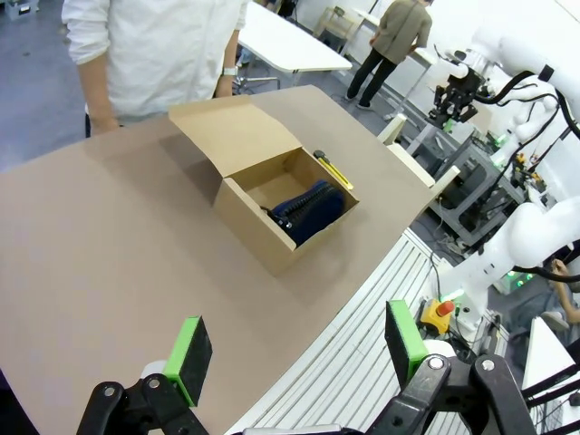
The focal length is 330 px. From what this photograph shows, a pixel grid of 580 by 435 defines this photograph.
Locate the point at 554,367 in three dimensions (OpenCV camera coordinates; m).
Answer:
(0.998, 0.548, 0.860)

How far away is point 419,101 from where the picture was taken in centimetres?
403.7

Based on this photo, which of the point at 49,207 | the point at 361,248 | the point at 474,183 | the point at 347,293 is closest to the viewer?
the point at 49,207

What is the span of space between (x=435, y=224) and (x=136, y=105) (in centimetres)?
253.8

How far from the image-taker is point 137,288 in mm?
471

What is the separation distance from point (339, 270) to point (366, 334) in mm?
216

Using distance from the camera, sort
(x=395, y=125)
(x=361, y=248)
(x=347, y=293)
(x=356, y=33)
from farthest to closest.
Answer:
(x=356, y=33) > (x=395, y=125) > (x=361, y=248) > (x=347, y=293)

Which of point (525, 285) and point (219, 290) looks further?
point (525, 285)

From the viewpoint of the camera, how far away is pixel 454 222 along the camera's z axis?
2.570m

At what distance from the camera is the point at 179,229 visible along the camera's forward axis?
0.569 metres

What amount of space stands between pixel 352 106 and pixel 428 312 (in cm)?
291.7

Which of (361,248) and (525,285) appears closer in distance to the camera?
(361,248)

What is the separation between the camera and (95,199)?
0.523m

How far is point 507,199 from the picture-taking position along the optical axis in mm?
2312

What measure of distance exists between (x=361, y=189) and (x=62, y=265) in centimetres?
72.8

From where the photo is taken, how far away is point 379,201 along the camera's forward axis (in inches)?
34.78

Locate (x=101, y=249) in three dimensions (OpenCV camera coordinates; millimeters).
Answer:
(-308, 45, 478)

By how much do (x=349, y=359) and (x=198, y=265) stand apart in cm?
40.8

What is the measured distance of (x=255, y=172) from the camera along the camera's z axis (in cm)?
65.9

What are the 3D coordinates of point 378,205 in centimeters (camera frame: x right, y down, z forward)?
(23.9, -4.6, 86.9)

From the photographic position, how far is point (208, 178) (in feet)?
2.196

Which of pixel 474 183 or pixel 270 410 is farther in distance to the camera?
pixel 474 183

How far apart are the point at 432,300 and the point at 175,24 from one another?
996 millimetres
